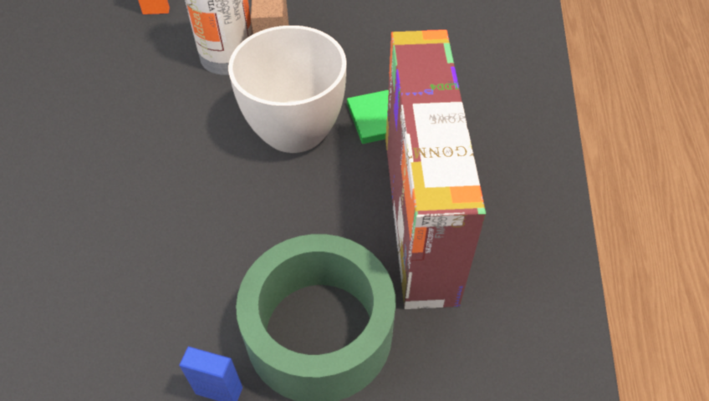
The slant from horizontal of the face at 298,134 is 79 deg.
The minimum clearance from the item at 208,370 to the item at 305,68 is 18.9 centimetres.
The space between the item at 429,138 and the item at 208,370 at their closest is 12.7 centimetres.
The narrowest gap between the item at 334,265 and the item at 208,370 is 1.4 centimetres.
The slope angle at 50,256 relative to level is 0 deg.
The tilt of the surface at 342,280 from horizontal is 90 deg.
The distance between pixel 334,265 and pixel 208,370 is 11.5 centimetres.
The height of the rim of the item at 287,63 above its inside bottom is 7.0 centimetres.
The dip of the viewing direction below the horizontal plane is 54 deg.
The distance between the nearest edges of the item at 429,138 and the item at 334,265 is 1.2 centimetres.
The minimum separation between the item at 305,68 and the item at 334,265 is 10.1 centimetres.
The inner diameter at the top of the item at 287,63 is 8.8 centimetres.
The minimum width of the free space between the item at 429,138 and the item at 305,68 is 3.5 centimetres.
